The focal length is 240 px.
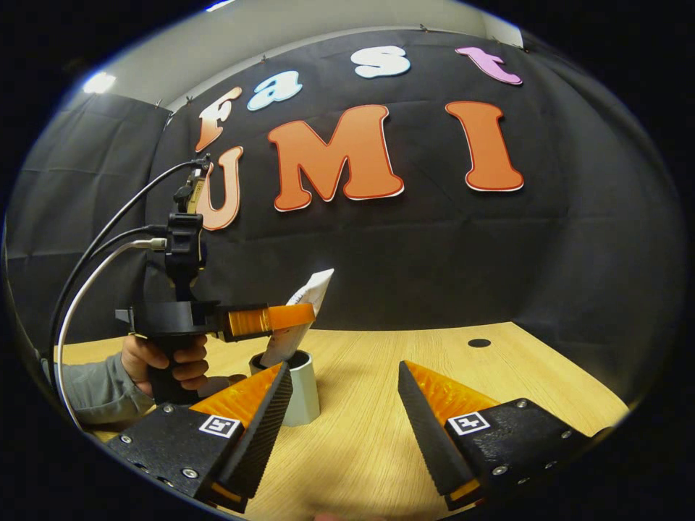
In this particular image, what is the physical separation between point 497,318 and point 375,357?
37.0cm

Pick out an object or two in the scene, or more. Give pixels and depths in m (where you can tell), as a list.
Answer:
- counter (382, 405): 0.239 m
- toothpaste (287, 341)
- cup (299, 387): 0.212 m

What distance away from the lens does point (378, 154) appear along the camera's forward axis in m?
0.515

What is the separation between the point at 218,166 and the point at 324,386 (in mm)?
822

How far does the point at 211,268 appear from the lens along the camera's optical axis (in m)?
0.779

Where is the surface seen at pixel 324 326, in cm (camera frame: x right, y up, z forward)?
(-6.8, -22.5, 67.0)

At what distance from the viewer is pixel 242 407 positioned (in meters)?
0.080

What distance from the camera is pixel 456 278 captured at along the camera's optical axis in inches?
21.00

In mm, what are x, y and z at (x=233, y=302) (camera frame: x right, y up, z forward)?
(-421, -175, 773)

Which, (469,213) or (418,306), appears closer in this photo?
(469,213)

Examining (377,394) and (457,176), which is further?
(457,176)

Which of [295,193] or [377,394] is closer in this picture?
[377,394]

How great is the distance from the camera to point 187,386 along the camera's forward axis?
0.476ft

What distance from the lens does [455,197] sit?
1.613 feet

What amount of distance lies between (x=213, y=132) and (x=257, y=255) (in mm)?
605

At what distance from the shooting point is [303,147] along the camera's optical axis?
564mm

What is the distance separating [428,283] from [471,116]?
0.520 meters

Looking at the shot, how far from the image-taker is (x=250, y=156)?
62.6 centimetres
